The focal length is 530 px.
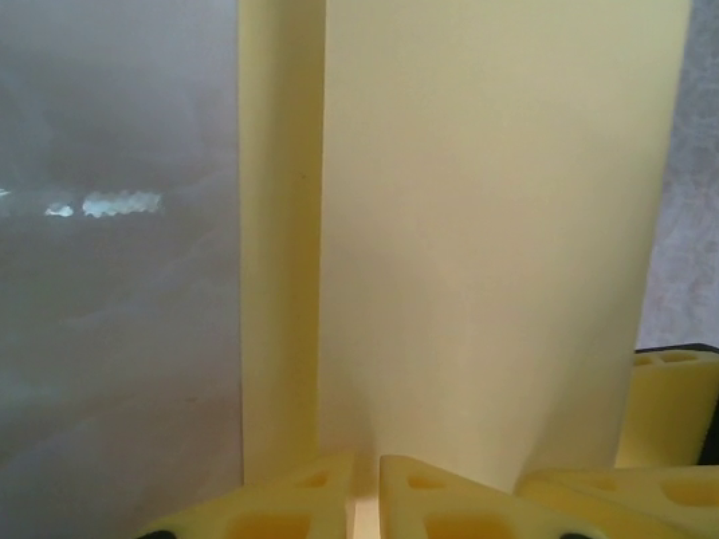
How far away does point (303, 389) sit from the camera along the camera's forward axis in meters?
0.094

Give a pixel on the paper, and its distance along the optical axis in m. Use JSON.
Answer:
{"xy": [480, 228], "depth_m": 0.094}

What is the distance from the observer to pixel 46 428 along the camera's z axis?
6.7cm

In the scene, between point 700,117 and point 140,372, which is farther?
point 700,117

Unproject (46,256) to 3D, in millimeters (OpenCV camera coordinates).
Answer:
(-38, -2, 64)

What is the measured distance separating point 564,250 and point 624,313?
2.5 cm

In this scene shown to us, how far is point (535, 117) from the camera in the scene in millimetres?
93

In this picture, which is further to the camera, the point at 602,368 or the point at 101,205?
the point at 602,368

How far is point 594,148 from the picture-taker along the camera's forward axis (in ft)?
0.323

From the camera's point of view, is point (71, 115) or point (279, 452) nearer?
point (71, 115)

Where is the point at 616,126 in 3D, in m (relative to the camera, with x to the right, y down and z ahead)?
(0.048, -0.027, 0.099)

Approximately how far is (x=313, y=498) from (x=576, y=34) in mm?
87

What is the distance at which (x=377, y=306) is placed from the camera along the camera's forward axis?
92 millimetres

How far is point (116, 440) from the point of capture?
7.4 centimetres

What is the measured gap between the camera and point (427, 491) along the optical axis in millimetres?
73

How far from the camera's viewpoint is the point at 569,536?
0.061m

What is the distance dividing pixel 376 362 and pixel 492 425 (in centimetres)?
3.0

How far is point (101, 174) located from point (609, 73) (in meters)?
0.086
